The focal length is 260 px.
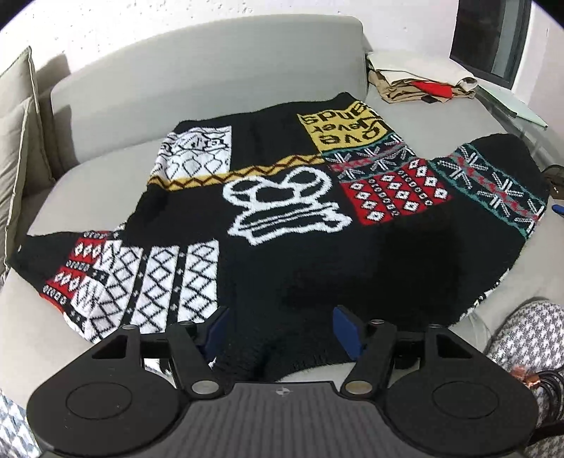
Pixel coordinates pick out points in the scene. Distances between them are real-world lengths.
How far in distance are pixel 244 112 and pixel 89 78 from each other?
1.489 feet

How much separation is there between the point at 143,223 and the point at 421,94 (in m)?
0.58

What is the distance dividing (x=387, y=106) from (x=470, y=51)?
2.068 feet

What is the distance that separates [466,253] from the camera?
25.7 cm

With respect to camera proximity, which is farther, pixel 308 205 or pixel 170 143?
pixel 170 143

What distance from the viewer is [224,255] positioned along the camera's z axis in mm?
293

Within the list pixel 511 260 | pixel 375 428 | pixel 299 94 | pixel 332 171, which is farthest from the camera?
pixel 299 94

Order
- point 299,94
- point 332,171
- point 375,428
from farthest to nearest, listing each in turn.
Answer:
point 299,94
point 332,171
point 375,428

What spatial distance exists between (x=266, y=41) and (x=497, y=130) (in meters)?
0.54

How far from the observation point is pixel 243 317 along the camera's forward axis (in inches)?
9.37

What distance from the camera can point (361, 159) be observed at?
0.41 metres

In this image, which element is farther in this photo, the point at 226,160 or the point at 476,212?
the point at 226,160

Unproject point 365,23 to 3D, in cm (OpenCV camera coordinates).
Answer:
(22.2, -59.8, 52.1)

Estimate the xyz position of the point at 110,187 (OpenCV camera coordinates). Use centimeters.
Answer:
(-34.6, -10.4, 43.5)

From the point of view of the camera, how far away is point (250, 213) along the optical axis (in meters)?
0.34

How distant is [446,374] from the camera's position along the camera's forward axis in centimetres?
5.6

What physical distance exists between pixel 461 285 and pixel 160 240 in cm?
36.3

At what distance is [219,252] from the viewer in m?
0.30

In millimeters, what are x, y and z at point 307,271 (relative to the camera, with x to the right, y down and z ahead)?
(23, 32, 269)

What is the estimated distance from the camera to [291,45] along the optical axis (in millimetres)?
481

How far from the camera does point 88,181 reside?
469mm

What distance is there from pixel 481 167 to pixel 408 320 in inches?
10.60

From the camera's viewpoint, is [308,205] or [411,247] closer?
[411,247]
